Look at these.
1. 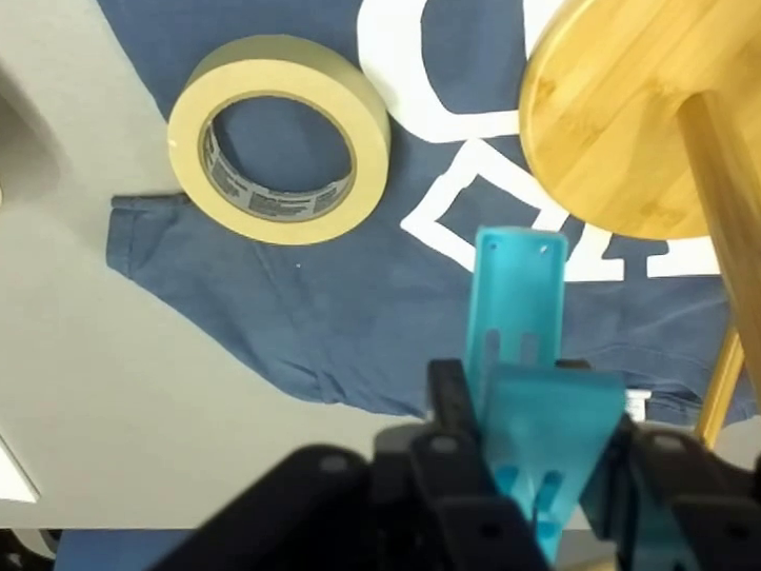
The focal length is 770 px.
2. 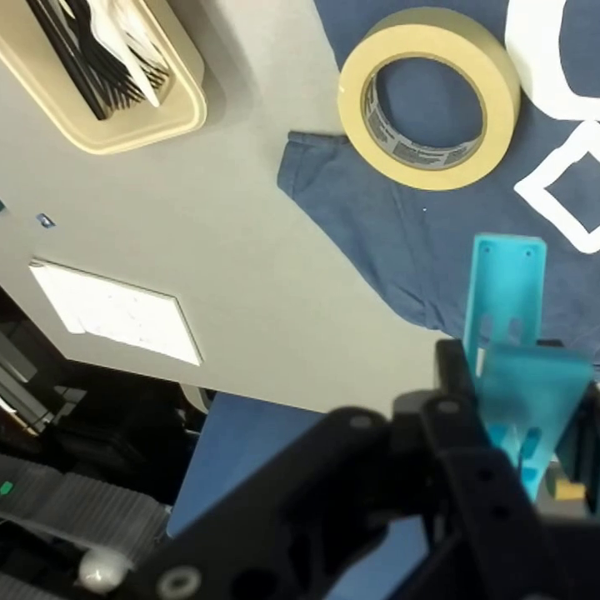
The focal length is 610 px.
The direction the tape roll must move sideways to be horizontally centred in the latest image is left.
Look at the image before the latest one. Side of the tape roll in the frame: left.
